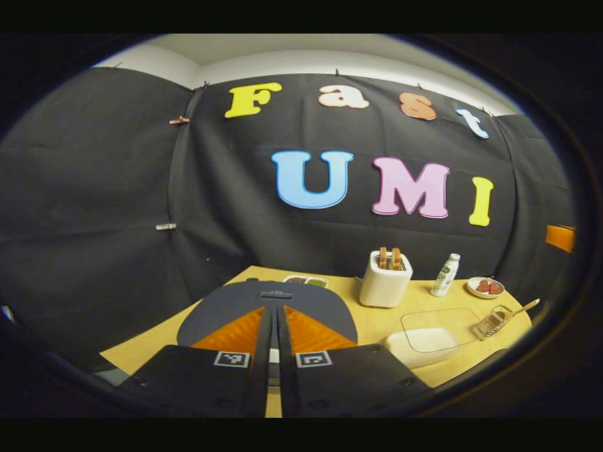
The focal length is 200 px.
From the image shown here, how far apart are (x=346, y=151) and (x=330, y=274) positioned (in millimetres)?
636

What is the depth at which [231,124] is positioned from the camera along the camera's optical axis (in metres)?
0.791

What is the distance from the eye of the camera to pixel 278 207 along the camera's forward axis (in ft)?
2.911

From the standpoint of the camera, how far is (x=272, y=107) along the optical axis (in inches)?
30.38

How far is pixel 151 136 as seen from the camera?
2.162ft

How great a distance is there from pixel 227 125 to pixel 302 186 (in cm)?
49.5

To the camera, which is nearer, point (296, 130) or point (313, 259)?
point (296, 130)

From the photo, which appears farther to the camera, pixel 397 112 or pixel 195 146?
pixel 195 146

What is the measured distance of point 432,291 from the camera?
0.619m

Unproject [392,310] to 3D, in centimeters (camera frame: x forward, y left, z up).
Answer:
(55.8, -31.2, -30.8)

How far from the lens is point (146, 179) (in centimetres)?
70.9

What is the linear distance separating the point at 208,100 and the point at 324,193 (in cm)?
81.0

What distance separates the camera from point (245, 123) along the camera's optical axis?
79.0 cm

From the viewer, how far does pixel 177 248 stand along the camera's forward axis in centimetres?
92.8

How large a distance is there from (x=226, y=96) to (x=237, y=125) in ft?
0.733

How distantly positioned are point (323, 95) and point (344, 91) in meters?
0.107

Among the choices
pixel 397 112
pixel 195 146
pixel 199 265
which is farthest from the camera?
pixel 199 265

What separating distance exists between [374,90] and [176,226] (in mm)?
1288

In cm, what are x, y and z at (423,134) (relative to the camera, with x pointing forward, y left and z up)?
(70.3, -57.7, 47.2)

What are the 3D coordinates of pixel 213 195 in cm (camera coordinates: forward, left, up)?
(86.6, 40.8, 16.6)

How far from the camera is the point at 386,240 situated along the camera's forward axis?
0.835m

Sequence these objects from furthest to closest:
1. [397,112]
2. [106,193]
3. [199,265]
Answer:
[199,265] > [397,112] > [106,193]
